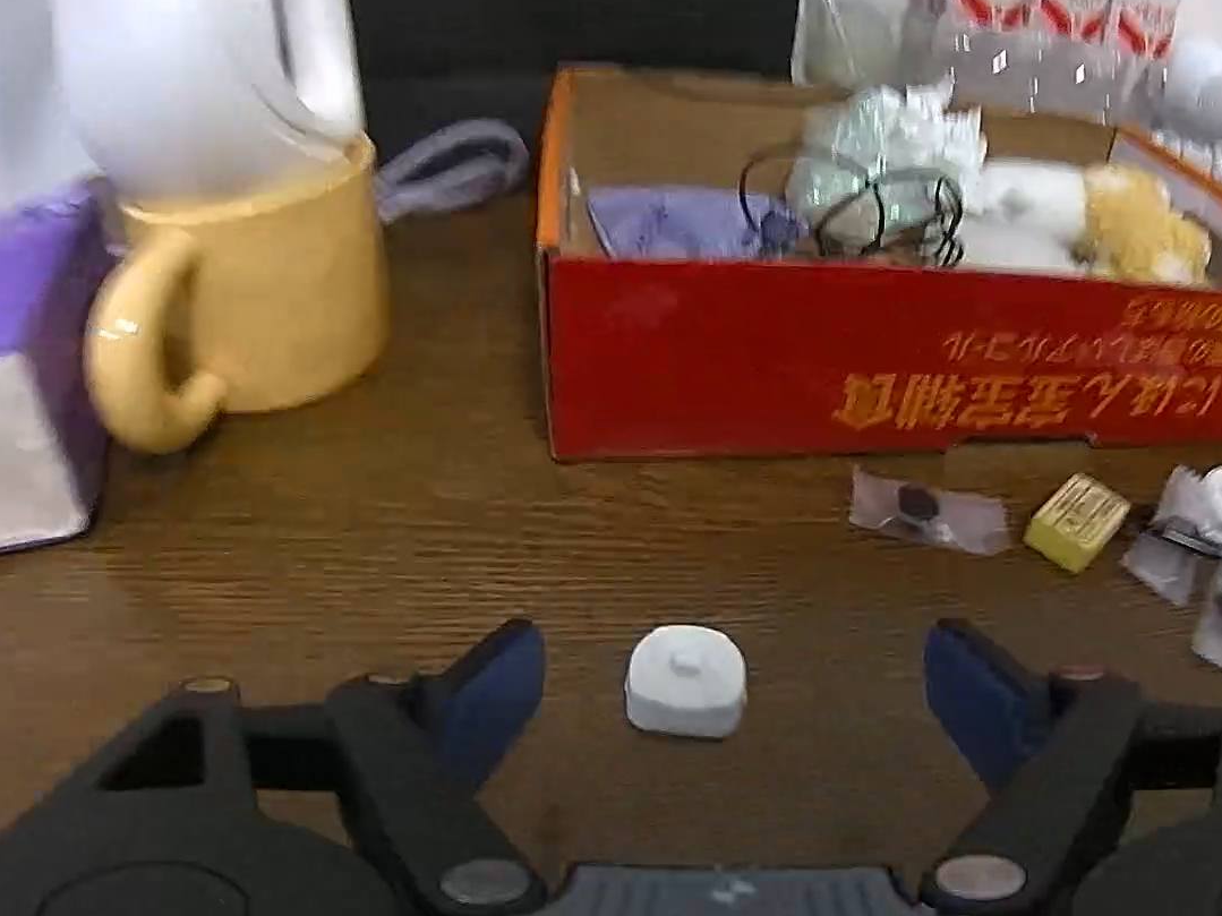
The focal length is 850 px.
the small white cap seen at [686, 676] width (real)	3cm
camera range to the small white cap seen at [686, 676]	19cm
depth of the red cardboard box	24cm
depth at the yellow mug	24cm
